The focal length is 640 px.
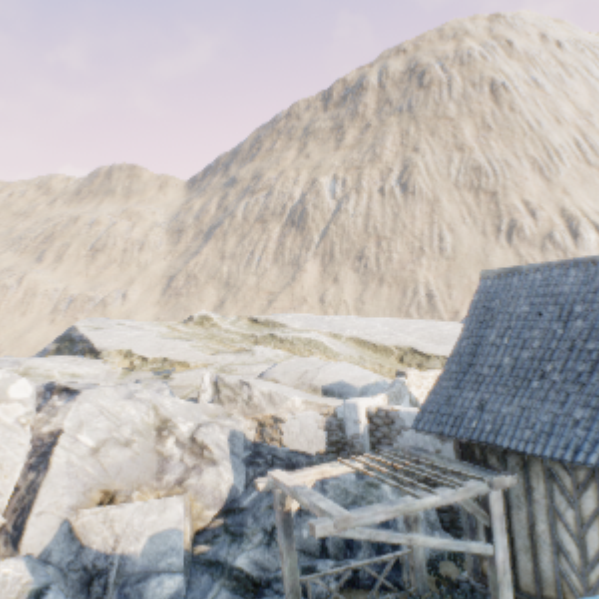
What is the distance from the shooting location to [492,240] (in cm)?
6560

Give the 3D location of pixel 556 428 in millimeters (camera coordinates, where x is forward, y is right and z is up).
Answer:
(10293, 4166, -2107)

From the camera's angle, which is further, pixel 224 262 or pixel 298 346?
pixel 224 262

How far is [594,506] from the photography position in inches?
396

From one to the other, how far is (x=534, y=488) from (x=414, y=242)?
58.6 m

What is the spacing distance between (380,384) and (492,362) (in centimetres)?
1087

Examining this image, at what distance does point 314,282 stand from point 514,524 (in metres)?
58.1

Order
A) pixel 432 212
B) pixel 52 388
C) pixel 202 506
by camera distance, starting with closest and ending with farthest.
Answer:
pixel 202 506 → pixel 52 388 → pixel 432 212

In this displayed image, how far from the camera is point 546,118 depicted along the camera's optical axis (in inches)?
3130

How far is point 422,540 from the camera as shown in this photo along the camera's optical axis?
9.89m

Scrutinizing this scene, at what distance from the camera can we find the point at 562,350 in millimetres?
11379

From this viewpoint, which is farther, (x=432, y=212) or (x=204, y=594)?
(x=432, y=212)

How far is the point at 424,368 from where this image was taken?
28689 millimetres

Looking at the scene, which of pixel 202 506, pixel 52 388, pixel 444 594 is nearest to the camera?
pixel 444 594

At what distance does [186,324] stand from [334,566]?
18146 mm

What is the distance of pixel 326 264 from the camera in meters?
71.3

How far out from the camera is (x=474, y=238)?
66669mm

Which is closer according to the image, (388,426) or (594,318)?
(594,318)

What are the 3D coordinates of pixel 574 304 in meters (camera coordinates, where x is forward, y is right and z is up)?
(11.68, 5.03, -0.11)

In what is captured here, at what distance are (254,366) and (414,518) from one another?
45.9 feet

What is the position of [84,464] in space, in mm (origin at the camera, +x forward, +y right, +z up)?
(15006, -5072, -3927)

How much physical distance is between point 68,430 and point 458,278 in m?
51.8

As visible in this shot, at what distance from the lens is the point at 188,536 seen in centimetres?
1424
